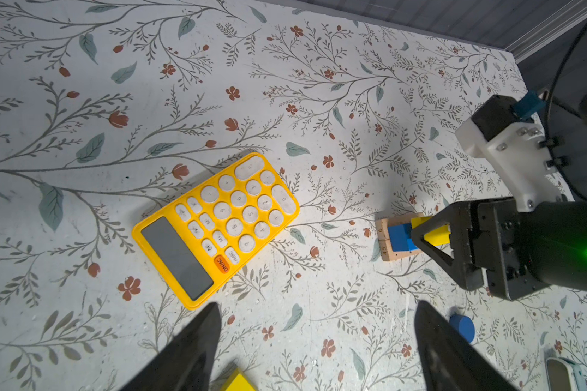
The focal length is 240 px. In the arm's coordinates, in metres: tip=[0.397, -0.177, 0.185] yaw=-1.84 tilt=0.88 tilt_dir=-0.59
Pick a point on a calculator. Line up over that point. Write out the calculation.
Calculator: pixel (217, 229)
Going straight down, the gripper lands at: (254, 291)
Gap right in the image: about -0.042 m
Gap up in the image: about 0.053 m
Image right, in the arm's axes = (cos(yaw), sin(yaw)) = (cos(-1.84), sin(-1.84)) = (-0.266, -0.964)
Image up, in the arm's axes = (-sin(yaw), cos(yaw)) = (0.964, -0.266)
Move = gap right * image right + gap up * image up = -0.042 * (-0.266, -0.964) + 0.053 * (0.964, -0.266) = (0.062, 0.026) m
New position = tip + move = (0.397, -0.177) + (0.062, 0.026) = (0.459, -0.151) m
Distance to move = sqrt(0.062^2 + 0.026^2) = 0.067 m
Lined up before the move (within 0.02 m)? 0.067 >= 0.02, so no
